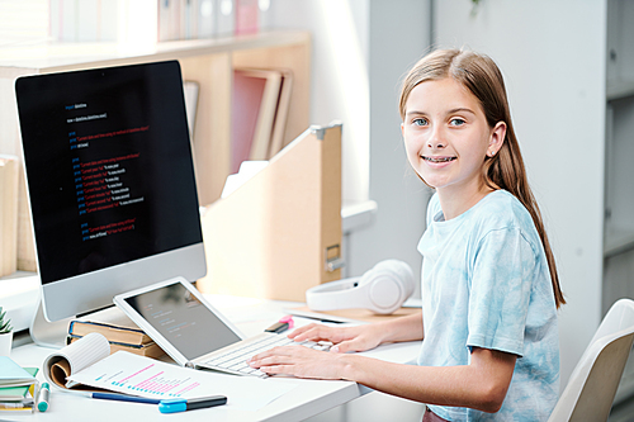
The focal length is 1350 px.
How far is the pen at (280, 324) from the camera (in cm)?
223.3
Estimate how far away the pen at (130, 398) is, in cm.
189.5
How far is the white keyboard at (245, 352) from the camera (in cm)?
208.2
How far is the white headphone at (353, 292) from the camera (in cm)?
232.4
